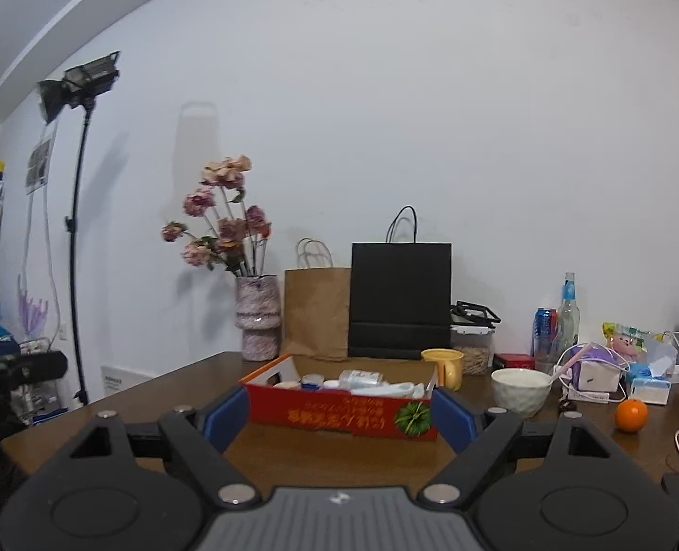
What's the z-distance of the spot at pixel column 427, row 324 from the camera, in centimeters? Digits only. 83.0
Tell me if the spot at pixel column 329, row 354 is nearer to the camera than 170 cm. Yes
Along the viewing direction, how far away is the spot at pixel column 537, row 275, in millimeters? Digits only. 857
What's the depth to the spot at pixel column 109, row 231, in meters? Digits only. 1.287
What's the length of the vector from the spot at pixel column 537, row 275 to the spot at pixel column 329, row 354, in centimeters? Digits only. 61.8
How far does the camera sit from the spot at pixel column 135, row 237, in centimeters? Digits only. 123.7
